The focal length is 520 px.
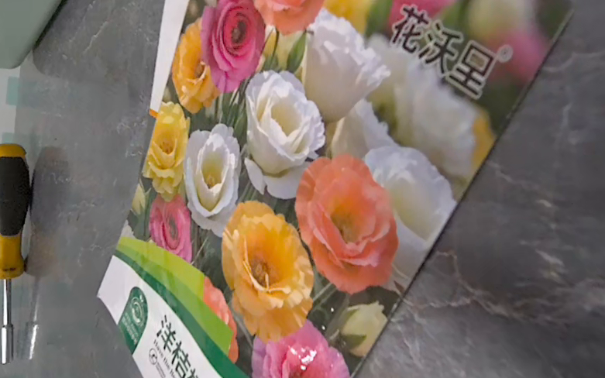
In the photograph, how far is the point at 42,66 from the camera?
42.3 centimetres

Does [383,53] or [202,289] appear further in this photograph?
[202,289]

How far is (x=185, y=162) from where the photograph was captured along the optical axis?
187 millimetres

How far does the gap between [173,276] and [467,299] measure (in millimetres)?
121

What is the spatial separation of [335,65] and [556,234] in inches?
2.59

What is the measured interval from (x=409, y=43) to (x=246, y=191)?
0.067 meters

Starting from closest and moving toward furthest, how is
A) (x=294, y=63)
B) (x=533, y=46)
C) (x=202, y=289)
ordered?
(x=533, y=46)
(x=294, y=63)
(x=202, y=289)

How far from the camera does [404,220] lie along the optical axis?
120 mm

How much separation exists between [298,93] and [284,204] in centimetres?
2.9

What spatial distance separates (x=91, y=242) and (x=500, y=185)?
26.1cm

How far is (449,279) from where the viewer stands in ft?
0.365

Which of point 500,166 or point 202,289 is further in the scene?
point 202,289

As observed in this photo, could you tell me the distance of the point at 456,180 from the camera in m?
0.110

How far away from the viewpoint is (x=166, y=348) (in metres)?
0.198

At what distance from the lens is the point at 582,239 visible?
9.1 centimetres

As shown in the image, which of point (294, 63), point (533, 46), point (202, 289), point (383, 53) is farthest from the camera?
point (202, 289)

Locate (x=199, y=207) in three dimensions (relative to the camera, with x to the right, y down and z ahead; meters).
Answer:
(-0.036, 0.006, 0.179)

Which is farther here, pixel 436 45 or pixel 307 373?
pixel 307 373

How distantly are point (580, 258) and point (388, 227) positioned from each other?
4.3 cm

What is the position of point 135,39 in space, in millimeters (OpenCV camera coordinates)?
(-84, -70, 259)

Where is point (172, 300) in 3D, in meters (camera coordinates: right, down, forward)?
(-0.050, 0.039, 0.195)

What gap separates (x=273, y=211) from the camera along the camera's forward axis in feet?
0.498

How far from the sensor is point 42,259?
0.401 metres
